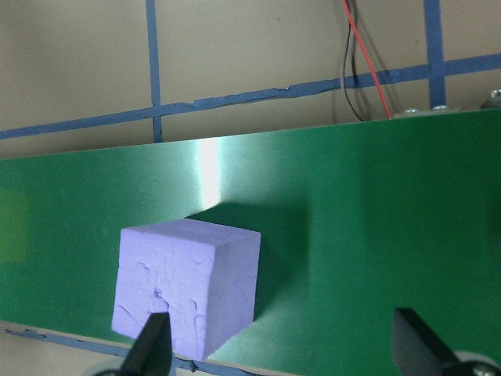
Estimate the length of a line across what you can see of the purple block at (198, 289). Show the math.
True span ≈ 8.1 cm
Edges: (117, 282), (254, 295)
Span in pixels = √((254 - 117)² + (295 - 282)²) = 138 px
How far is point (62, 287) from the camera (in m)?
0.297
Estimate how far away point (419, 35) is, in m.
0.254
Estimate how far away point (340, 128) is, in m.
0.207
